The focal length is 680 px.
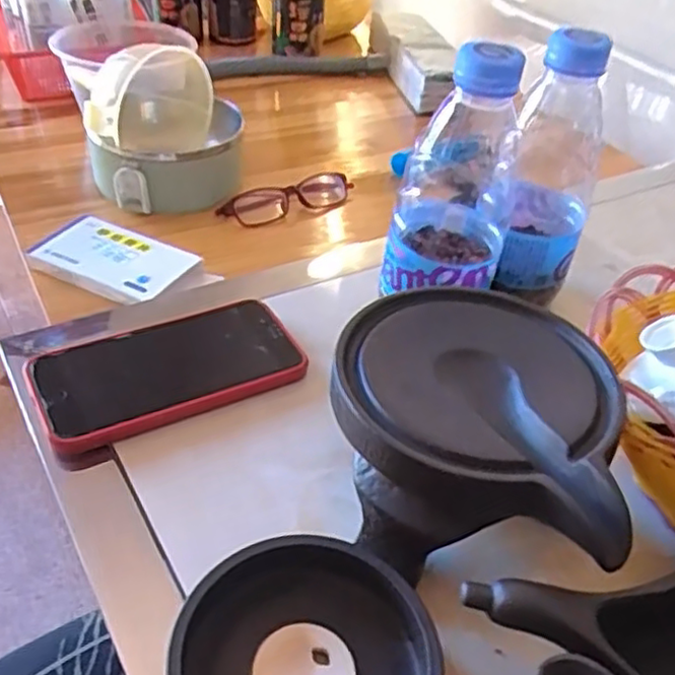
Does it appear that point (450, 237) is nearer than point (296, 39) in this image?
Yes

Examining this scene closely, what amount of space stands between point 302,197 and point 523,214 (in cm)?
28.1

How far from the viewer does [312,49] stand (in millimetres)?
954

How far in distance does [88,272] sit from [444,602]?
38.6cm

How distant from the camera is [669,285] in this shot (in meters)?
0.383

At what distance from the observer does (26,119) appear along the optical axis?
79.0 cm

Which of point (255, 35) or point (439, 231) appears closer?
point (439, 231)

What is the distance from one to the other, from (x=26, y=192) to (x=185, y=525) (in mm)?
484

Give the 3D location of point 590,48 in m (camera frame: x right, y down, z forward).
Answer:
(0.126, -0.144, 0.351)

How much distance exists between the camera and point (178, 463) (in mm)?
329

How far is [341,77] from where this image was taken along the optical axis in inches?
38.34

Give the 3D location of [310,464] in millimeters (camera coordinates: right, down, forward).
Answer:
(-13, 62, 330)

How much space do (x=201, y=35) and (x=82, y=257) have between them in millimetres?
595

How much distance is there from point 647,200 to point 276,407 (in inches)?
16.90

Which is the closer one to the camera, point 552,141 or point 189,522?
point 189,522

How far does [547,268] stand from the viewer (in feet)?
1.356

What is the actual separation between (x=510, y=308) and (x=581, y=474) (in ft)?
0.315

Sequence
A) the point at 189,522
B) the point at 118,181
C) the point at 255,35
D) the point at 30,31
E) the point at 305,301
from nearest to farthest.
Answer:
the point at 189,522
the point at 305,301
the point at 118,181
the point at 30,31
the point at 255,35

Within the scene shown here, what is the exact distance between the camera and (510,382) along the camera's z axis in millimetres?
282

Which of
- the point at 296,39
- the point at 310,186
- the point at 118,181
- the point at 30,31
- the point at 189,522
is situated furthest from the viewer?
the point at 296,39

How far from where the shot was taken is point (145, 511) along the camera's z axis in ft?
1.019

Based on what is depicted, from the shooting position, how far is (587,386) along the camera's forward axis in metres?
0.279

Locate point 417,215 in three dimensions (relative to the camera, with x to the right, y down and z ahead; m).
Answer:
(0.048, -0.072, 0.412)
